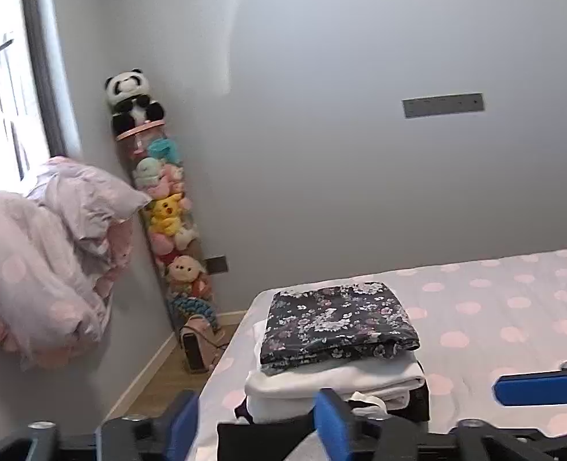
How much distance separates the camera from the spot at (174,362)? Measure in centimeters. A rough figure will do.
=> 215 centimeters
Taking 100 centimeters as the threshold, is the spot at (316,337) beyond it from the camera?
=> no
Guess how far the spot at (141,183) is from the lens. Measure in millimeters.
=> 2135 millimeters
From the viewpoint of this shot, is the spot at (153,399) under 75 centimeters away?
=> no
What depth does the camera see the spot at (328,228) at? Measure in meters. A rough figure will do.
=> 2.27 meters
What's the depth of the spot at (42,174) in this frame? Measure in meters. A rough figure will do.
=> 1.64 meters
